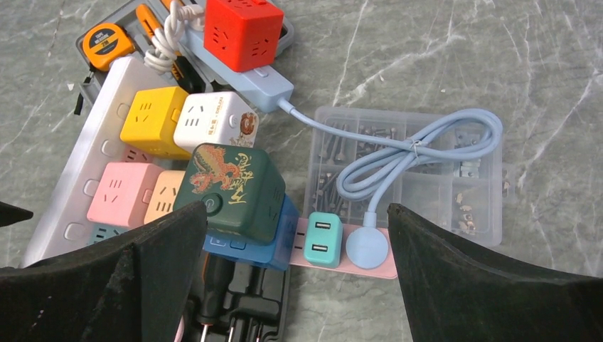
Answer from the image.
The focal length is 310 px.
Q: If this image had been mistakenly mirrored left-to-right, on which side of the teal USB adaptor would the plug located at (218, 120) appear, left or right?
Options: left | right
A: right
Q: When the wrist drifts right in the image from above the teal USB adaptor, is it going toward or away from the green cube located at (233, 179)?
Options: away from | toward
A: away from
